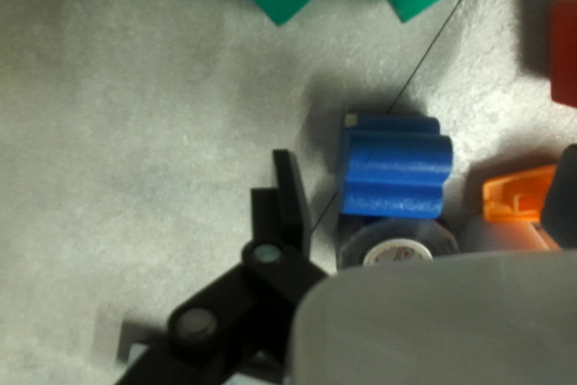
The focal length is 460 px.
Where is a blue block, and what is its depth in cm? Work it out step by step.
Pixel: (395, 158)
Edge pixels: (338, 163), (450, 169)
Size in pixels = √((450 - 338)² + (169 - 163)²) = 112 px
Physical size ≈ 4.3 cm
Distance from the camera = focal length × physical size / size in pixels = 460 × 4.3 / 112 = 17.7 cm
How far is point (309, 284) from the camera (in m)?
0.09
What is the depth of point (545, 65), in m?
0.19
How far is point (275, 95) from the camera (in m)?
0.21
